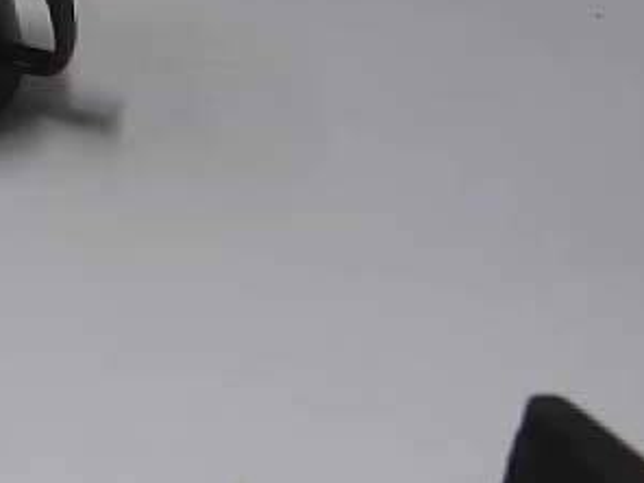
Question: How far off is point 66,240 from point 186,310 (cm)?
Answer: Around 5.5 cm

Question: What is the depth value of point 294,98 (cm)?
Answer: Around 45.4 cm

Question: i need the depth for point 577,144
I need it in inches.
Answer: Around 17.8 in

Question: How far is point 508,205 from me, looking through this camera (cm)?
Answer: Around 42.8 cm

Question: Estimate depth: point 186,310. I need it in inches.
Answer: Around 15.0 in

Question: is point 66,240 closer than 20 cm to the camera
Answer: Nope

